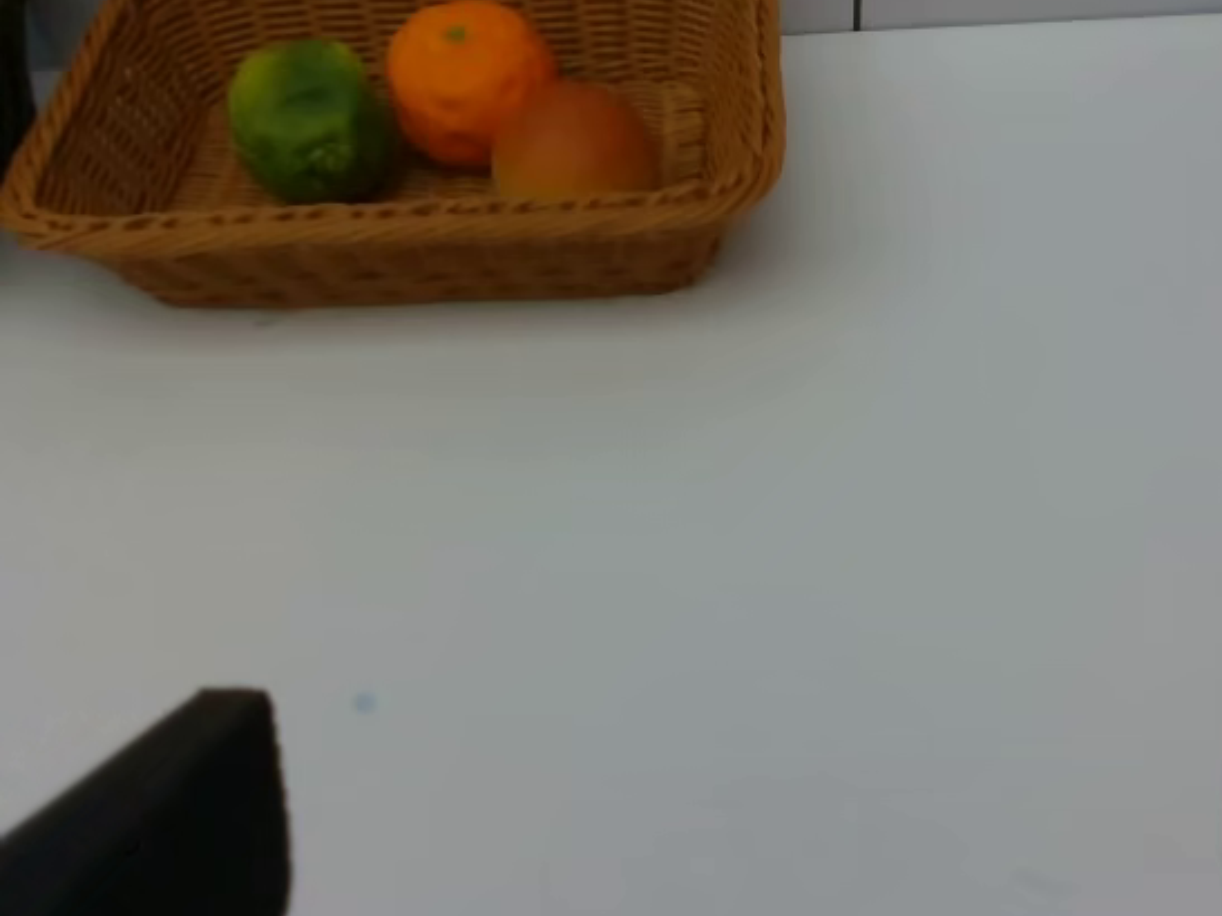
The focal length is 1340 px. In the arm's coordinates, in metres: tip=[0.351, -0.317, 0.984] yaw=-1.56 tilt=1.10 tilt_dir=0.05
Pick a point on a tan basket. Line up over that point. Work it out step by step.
Tan basket: pixel (405, 258)
Spot straight below the gripper: below the image
Gap right in the image ≈ -0.138 m
Gap up in the image ≈ 0.320 m
Image right, in the arm's axes = (cos(yaw), sin(yaw)) = (cos(-1.56), sin(-1.56)) = (0.011, -1.000)
Image up, in the arm's axes = (-sin(yaw), cos(yaw)) = (1.000, 0.011)
Move = gap right * image right + gap up * image up = -0.138 * (0.011, -1.000) + 0.320 * (1.000, 0.011) = (0.318, 0.142) m
New position = tip + move = (0.351, -0.317) + (0.318, 0.142) = (0.669, -0.175) m
Length of the move = sqrt(0.318^2 + 0.142^2) = 0.348 m
Lined up before moving (within 0.02 m)? 0.348 >= 0.02, so no
